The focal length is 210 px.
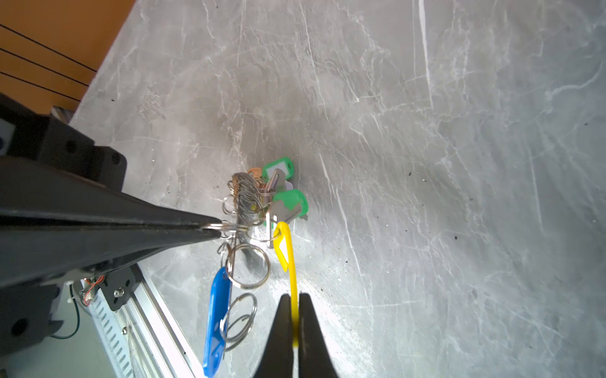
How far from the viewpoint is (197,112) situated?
0.303m

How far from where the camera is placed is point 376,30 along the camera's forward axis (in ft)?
0.744

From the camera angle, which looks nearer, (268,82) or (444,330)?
(444,330)

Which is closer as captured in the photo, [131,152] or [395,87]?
[395,87]

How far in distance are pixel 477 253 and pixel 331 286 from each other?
131 millimetres

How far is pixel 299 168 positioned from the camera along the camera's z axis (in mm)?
243

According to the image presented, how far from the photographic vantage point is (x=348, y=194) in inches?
8.70

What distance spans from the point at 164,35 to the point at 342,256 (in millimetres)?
409

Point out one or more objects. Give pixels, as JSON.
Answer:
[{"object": "keys", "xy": [278, 210]}, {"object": "small split ring", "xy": [218, 226]}]

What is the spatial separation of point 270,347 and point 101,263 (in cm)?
10.9

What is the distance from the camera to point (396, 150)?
8.24 inches

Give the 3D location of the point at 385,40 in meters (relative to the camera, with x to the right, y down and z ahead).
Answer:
(0.094, -0.139, 0.223)

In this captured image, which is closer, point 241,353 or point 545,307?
point 545,307

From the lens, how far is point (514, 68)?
184 mm

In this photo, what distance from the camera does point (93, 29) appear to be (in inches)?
15.76

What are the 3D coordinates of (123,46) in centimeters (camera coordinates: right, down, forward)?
(-30.6, -22.7, 37.7)

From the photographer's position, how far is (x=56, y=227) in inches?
3.20

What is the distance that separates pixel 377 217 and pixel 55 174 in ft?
0.718
